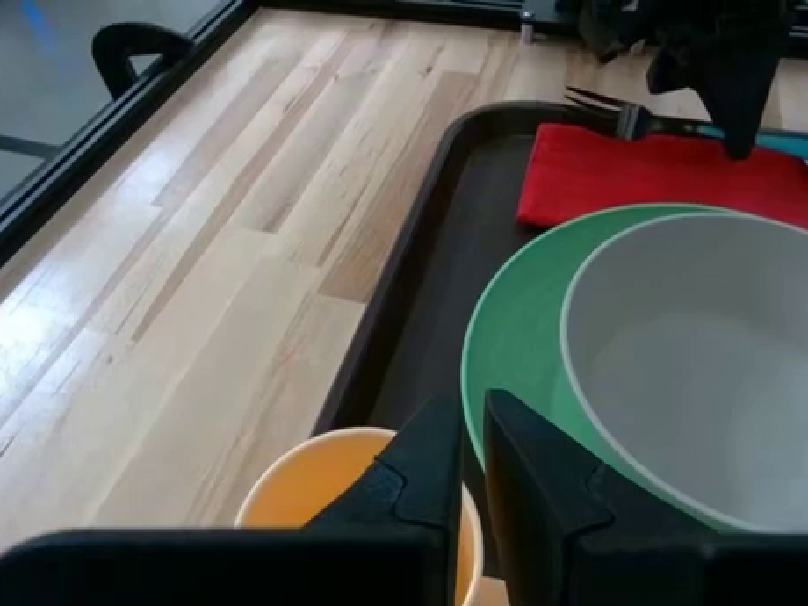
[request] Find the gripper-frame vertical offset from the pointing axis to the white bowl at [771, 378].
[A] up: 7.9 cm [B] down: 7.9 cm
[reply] B
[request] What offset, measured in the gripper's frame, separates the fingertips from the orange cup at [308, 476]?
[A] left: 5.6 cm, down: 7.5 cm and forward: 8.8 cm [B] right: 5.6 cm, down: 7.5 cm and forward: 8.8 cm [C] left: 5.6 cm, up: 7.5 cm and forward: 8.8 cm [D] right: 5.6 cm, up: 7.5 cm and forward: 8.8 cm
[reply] A
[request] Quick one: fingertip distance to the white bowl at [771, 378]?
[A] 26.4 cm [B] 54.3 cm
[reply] A
